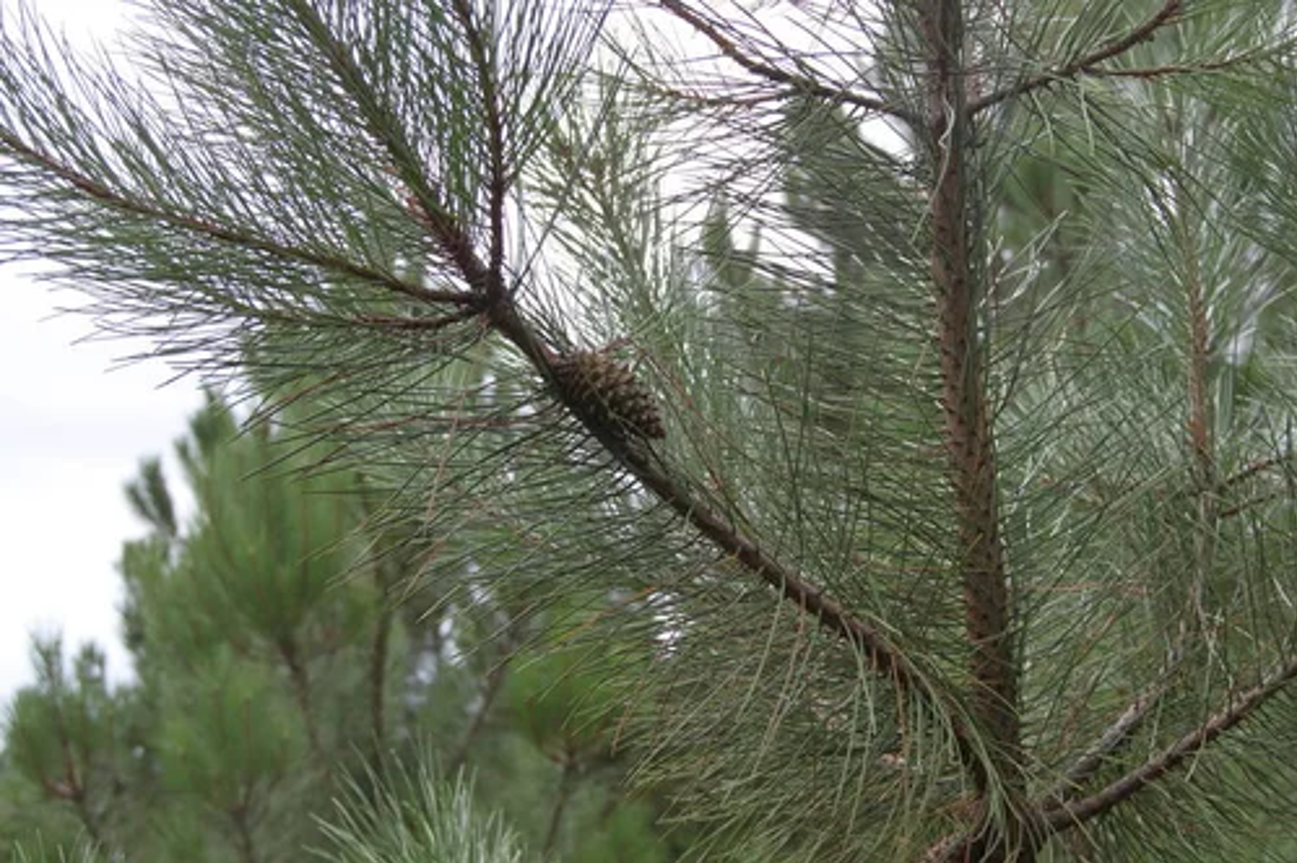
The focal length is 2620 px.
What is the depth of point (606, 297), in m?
1.987
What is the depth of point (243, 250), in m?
1.519
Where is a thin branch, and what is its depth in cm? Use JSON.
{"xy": [1290, 669], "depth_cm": 178.9}
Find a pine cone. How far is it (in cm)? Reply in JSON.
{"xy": [609, 393], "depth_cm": 158.7}
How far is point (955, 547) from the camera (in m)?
1.825
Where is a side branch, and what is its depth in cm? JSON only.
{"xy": [726, 534], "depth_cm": 166.0}
